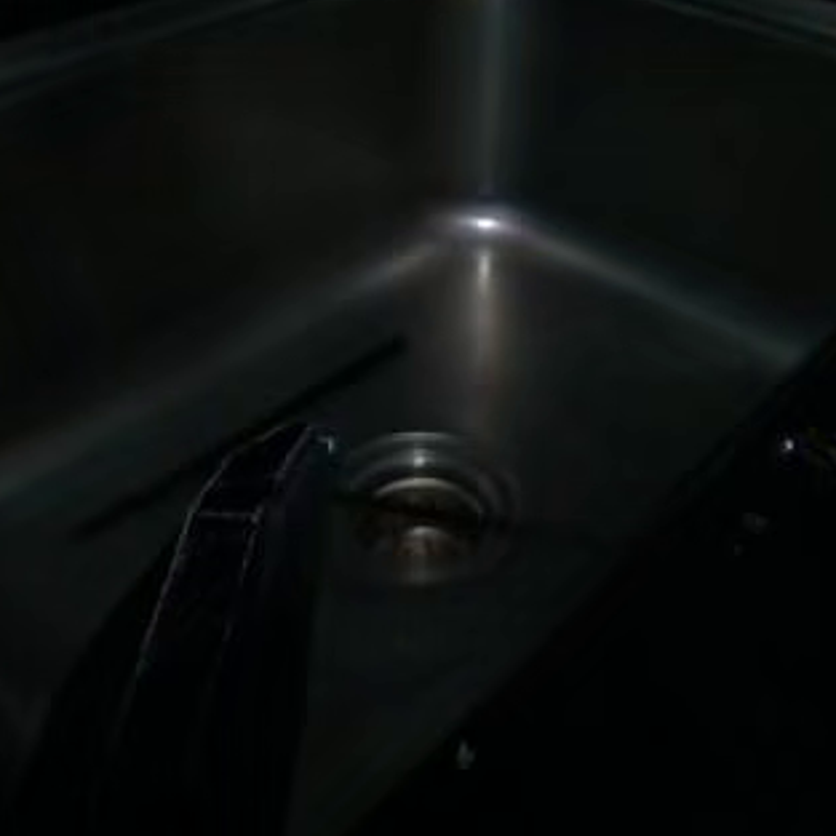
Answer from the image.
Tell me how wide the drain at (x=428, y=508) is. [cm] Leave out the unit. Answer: 8.5
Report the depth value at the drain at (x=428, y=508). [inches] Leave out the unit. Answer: 22.3
